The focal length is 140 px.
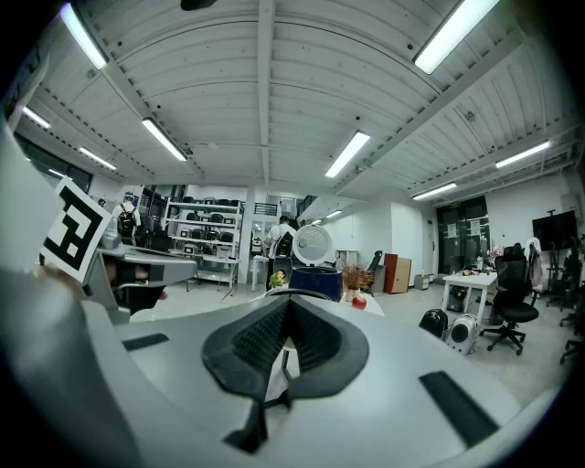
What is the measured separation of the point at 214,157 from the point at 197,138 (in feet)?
2.191

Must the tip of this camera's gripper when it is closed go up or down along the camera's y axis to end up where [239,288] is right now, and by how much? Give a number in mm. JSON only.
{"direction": "down", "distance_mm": 1307}

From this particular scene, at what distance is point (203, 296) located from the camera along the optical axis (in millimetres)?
2108

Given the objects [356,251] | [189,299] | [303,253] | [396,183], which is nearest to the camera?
[303,253]

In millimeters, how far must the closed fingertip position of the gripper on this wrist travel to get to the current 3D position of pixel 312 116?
2262

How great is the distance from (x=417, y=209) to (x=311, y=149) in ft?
12.071

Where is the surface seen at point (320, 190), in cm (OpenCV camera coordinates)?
(82.9, -109.8, 388.0)

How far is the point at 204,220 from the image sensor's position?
312.2 centimetres

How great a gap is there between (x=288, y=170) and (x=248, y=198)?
51.48 inches

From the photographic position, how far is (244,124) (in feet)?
5.972

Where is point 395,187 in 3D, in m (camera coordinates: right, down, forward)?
(2.911, -1.141, 3.266)

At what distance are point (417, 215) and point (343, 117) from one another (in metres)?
3.686

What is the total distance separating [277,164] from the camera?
9.634 feet

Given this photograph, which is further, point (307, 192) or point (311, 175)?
point (307, 192)

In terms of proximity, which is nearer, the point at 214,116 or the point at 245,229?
the point at 214,116

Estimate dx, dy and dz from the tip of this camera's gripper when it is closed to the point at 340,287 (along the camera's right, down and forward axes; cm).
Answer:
(24.8, 24.0, 52.6)

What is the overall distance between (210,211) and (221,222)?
638 mm

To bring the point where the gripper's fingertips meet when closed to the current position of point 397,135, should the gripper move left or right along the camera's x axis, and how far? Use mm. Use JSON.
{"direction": "right", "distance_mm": 1630}

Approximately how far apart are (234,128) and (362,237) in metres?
4.418

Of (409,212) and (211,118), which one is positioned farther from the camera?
(409,212)

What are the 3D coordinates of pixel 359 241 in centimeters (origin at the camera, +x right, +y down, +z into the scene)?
(224.4, 44.3, 427.9)

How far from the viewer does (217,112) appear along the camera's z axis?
5.021ft

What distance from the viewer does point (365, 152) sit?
2.202 metres

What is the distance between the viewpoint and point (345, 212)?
16.973 feet

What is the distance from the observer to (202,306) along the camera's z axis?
5.767ft

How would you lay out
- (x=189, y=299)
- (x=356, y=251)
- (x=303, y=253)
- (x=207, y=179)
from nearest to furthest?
(x=303, y=253) < (x=189, y=299) < (x=207, y=179) < (x=356, y=251)

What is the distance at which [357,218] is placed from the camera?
449.9cm
